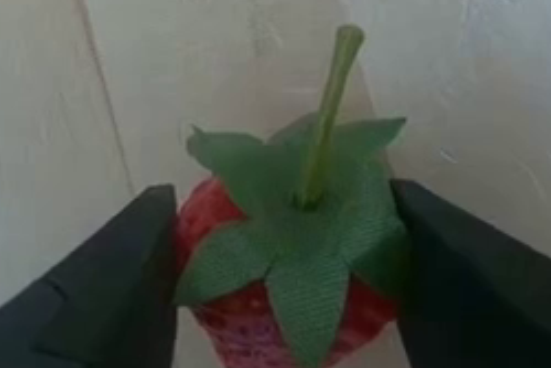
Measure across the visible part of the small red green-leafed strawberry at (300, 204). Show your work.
Real span ≈ 2.8 cm
Edges: (180, 209), (392, 201)
Span in pixels = √((392 − 180)² + (209 − 201)²) = 212 px
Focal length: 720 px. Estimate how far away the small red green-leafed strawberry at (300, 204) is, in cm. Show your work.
Depth = focal length × real span / span in pixels = 720 × 2.8 / 212 = 9.5 cm
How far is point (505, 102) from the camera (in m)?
0.107
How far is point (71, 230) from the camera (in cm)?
12.9
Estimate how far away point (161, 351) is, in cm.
8.6
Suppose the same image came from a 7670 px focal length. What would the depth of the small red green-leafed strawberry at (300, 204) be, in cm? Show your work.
Depth = focal length × real span / span in pixels = 7670 × 2.8 / 212 = 101.3 cm
